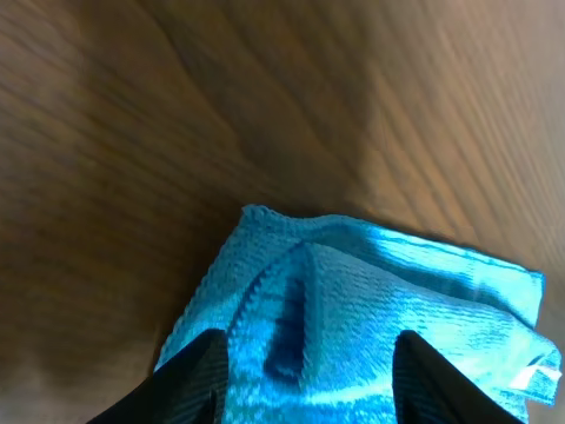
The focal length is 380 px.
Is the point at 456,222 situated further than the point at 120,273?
Yes

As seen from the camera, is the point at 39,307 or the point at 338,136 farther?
the point at 338,136

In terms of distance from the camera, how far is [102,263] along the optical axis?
0.095 metres

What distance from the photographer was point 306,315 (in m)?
0.114

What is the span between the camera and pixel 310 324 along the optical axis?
0.113 meters

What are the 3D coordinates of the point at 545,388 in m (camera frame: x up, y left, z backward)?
(-0.134, -0.199, -0.274)

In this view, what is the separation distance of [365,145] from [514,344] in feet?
0.566

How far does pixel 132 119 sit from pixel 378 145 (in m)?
0.088

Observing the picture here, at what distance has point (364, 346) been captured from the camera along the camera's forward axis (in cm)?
12.4

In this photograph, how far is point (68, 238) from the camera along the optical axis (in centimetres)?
8.9

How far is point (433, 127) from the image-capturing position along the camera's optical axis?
0.161m

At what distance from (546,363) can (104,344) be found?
307 mm

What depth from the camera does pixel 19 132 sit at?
79mm

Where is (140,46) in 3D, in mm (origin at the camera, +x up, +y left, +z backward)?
(38, 32, -89)

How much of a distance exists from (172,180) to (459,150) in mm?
139

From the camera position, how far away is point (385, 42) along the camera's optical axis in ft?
0.436

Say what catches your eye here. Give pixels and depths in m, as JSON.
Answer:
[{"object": "cloth", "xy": [363, 307], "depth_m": 0.122}]

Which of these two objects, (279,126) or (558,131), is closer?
(279,126)
